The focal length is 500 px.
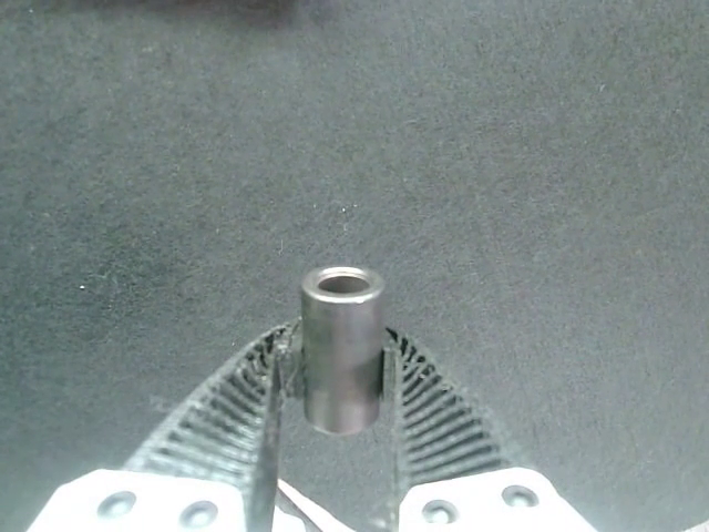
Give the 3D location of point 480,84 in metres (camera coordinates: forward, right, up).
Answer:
(0.242, 0.062, 0.083)

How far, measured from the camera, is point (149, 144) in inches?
8.32

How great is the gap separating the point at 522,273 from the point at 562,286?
22 millimetres

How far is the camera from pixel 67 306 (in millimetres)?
202

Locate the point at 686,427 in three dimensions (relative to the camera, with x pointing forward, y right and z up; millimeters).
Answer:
(252, 169, -85)

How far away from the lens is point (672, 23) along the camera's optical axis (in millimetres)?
265

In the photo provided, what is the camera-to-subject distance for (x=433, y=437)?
0.300ft

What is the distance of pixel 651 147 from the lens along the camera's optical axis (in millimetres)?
257

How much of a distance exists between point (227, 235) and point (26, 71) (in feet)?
0.341

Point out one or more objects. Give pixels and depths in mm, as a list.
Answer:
- grey sleeve (341, 349): 116 mm

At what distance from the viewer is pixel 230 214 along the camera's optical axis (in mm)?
216

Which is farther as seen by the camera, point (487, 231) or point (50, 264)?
point (487, 231)

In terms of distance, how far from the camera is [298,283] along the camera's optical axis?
0.219 m

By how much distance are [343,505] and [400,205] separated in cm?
13.4

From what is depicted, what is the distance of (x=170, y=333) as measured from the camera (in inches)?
8.21

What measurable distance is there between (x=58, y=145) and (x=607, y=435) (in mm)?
279

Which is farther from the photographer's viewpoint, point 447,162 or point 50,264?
point 447,162
